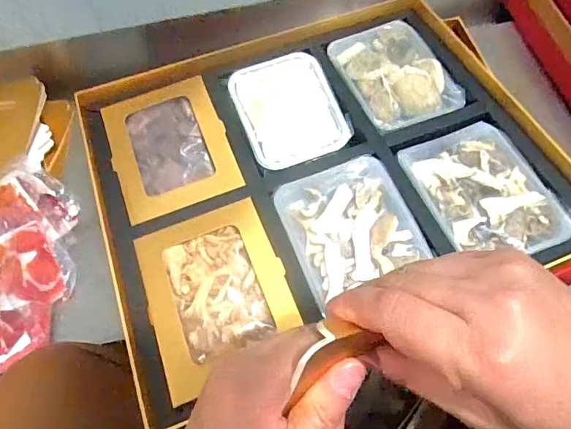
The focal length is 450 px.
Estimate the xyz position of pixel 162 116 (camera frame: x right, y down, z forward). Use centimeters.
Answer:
(-14.9, -12.0, 54.8)

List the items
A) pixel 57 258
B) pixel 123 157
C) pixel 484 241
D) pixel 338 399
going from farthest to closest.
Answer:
pixel 57 258 > pixel 123 157 > pixel 484 241 > pixel 338 399

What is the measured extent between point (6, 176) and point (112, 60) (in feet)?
1.113

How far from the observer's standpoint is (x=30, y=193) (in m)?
0.603

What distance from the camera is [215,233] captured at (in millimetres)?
474

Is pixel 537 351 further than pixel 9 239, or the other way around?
pixel 9 239

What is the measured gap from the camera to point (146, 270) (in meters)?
0.448

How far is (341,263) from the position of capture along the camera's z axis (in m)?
0.447

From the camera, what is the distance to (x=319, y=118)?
1.795 ft

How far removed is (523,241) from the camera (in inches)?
17.59

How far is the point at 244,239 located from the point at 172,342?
4.78 inches

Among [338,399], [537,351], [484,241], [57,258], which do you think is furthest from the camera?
[57,258]

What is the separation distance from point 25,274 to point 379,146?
0.470 meters

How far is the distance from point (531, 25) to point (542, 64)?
0.070 m

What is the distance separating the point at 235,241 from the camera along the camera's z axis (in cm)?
46.6

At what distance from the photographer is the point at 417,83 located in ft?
1.800

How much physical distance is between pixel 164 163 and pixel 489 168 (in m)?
0.363

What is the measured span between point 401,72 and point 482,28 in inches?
15.33

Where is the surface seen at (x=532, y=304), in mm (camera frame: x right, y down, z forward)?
(101, 37, 183)

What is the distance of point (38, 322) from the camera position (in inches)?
22.01

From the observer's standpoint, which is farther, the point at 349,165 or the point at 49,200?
the point at 49,200

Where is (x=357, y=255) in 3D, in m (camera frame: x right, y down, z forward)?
(0.072, 0.041, 0.447)

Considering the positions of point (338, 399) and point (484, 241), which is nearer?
point (338, 399)
